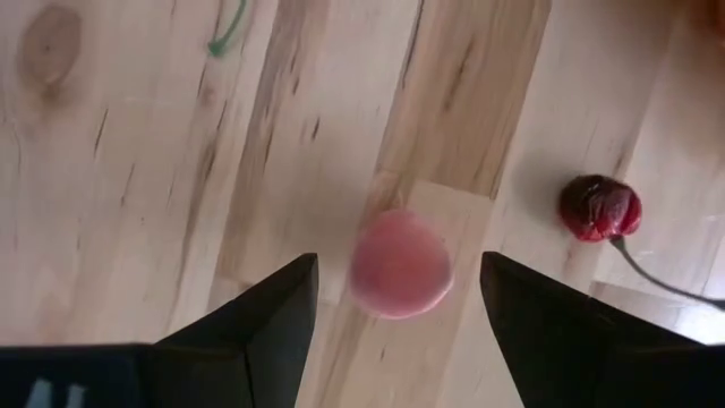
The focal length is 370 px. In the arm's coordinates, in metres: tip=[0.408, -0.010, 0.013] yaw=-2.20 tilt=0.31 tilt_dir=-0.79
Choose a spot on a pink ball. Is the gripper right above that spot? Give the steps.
Pink ball: pixel (401, 278)
Spot straight below the gripper: (396, 261)
Offset right in the picture ≈ 0.001 m
Offset up in the picture ≈ -0.005 m
Picture right, in the arm's axes = (cos(yaw), sin(yaw)) = (cos(-2.20), sin(-2.20)) = (-0.589, -0.808)
Picture up, in the arm's axes = (-sin(yaw), cos(yaw)) = (0.808, -0.589)
Move = offset right · picture right + offset up · picture up = 0.001 · (-0.589, -0.808) + (-0.005) · (0.808, -0.589) = (-0.005, 0.002) m
New position = tip + move = (0.408, -0.010) + (-0.005, 0.002) = (0.403, -0.008) m
Distance to move = √((-0.005)² + 0.002²) = 0.005 m
Lined up (within 0.02 m)? 0.005 < 0.02, so yes
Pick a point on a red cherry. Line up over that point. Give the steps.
Red cherry: pixel (600, 204)
Spot straight below the gripper: (396, 261)
Offset right in the picture ≈ 0.066 m
Offset up in the picture ≈ 0.017 m
Picture right, in the arm's axes = (cos(yaw), sin(yaw)) = (cos(-2.20), sin(-2.20)) = (-0.589, -0.808)
Picture up, in the arm's axes = (-sin(yaw), cos(yaw)) = (0.808, -0.589)
Move = offset right · picture right + offset up · picture up = 0.066 · (-0.589, -0.808) + 0.017 · (0.808, -0.589) = (-0.025, -0.063) m
New position = tip + move = (0.408, -0.010) + (-0.025, -0.063) = (0.383, -0.073) m
Distance to move = √((-0.025)² + (-0.063)²) = 0.068 m
Lined up already (within 0.02 m)? 0.068 ≥ 0.02, so no
